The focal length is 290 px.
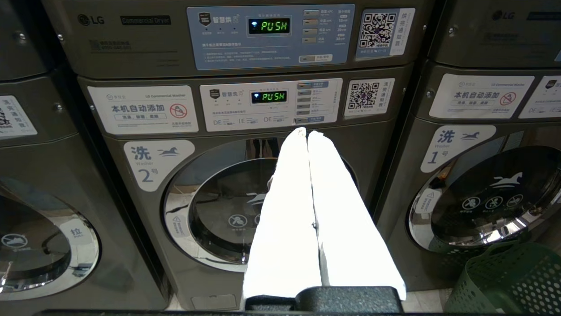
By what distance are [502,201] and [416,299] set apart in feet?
1.848

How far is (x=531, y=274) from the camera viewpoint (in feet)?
3.708

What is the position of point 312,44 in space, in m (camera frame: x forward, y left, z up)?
(0.529, -0.057, 0.205)

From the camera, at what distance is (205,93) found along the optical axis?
0.559 m

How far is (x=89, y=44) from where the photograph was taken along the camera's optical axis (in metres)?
0.480

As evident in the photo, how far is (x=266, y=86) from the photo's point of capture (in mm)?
568

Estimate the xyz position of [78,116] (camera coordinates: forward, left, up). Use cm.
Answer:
(61.2, 42.6, 8.7)

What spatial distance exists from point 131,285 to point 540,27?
4.224ft

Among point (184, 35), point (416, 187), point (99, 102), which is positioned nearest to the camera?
point (184, 35)

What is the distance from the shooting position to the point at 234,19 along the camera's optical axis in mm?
481

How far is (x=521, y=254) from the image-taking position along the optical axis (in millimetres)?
1104

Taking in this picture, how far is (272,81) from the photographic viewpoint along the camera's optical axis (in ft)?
1.846

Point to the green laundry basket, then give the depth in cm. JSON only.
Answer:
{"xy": [512, 283], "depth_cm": 119.9}

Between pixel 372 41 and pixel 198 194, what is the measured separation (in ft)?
1.736

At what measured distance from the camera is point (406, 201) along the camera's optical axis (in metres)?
0.859

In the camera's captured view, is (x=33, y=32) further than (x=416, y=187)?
No

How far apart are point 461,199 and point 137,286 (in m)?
1.093

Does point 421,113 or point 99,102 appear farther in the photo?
point 421,113
